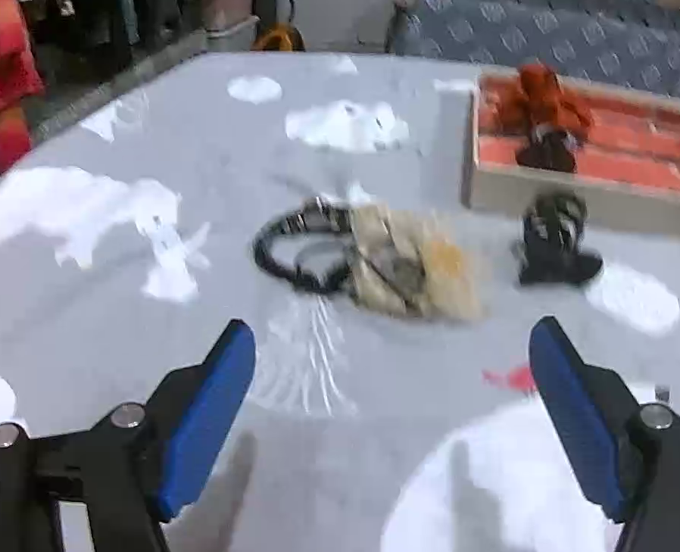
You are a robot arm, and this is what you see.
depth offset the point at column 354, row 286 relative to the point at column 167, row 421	149 mm.
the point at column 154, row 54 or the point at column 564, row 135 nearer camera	The point at column 564, row 135.
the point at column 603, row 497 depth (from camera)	66 mm.
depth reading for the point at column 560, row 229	231 mm.
